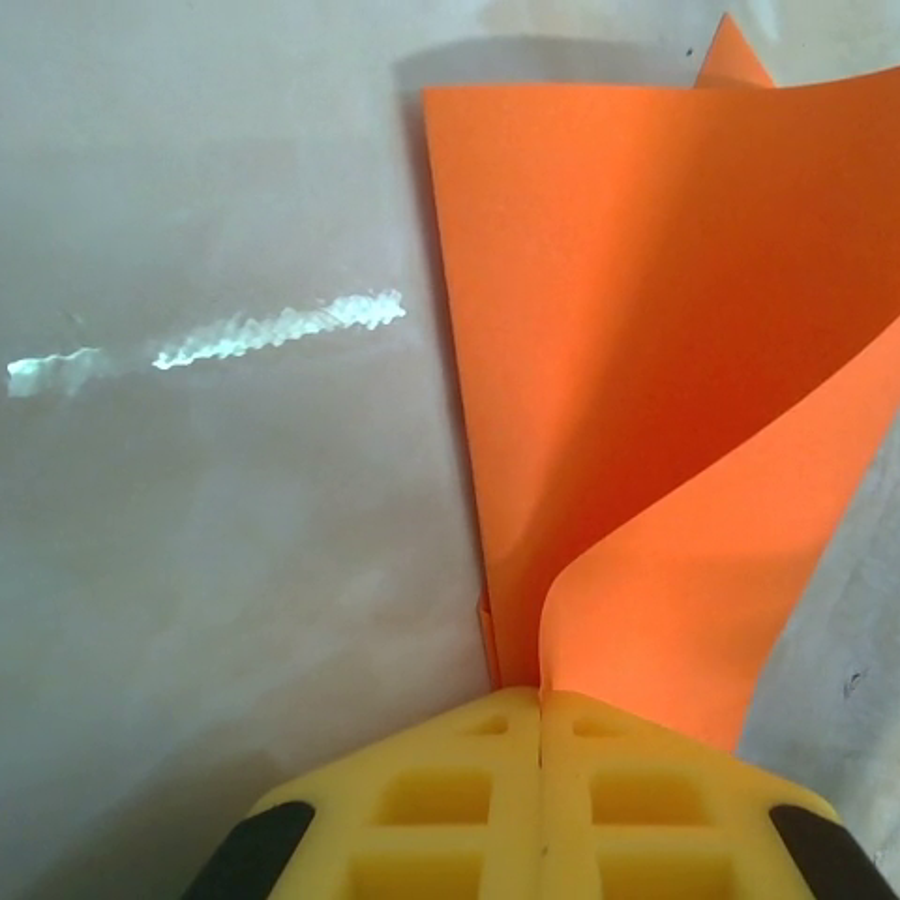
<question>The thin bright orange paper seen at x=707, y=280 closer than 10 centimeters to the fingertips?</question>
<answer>yes</answer>
